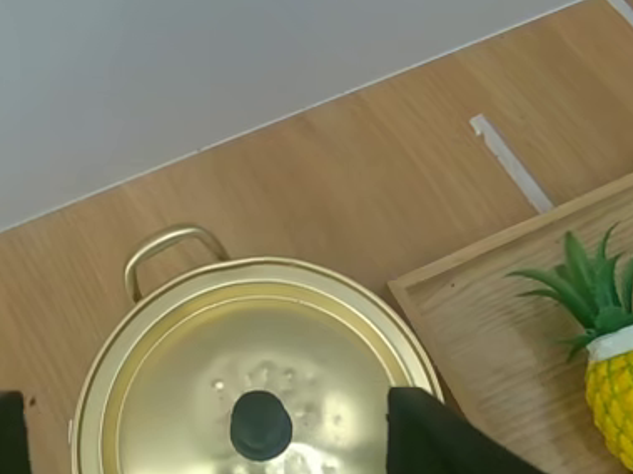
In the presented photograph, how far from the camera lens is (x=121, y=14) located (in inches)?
12.15

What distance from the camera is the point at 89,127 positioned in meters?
0.368

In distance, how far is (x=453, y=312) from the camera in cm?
39.3

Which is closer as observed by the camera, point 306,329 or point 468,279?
point 306,329

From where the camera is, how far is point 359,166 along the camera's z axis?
1.469ft

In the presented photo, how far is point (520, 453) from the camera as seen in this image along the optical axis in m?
0.357

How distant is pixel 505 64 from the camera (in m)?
0.494

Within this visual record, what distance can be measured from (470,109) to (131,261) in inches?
10.92

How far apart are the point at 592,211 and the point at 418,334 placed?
0.147 meters

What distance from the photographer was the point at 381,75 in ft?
1.569

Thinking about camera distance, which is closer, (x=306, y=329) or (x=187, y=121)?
(x=306, y=329)

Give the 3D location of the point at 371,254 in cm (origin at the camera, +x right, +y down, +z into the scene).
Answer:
(3.4, 1.1, 41.8)

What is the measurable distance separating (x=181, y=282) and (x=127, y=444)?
0.267 feet

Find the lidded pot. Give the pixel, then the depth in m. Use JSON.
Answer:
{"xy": [179, 469], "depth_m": 0.284}

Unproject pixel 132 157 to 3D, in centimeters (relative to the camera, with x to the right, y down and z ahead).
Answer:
(-11.9, -5.1, 41.6)

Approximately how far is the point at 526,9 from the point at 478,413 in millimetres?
308

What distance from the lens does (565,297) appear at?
364 millimetres

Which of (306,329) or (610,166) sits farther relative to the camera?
(610,166)
